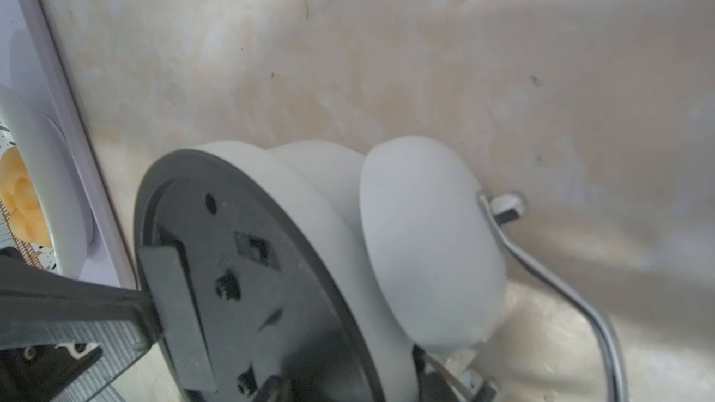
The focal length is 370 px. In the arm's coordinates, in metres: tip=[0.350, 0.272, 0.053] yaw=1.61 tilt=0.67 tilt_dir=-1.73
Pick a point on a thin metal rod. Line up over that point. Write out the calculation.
Thin metal rod: at (568, 292)
Spot straight below the gripper: (374, 376)
Error right in the image ≈ 0.035 m
Error up in the image ≈ 0.017 m
Image right, in the arm's axes = (cos(yaw), sin(yaw)) = (cos(1.61), sin(1.61)) = (-0.039, 0.999)
Image up, in the arm's axes = (-sin(yaw), cos(yaw)) = (-0.999, -0.039)
Move = error right * image right + error up * image up = 0.035 * (-0.039, 0.999) + 0.017 * (-0.999, -0.039) = (-0.018, 0.034) m
Goal = tip + move = (0.350, 0.272) + (-0.018, 0.034) = (0.332, 0.306) m
Distance to move = sqrt((-0.018)^2 + 0.034^2) = 0.038 m
Lined up already (within 0.02 m)? 0.038 >= 0.02, so no
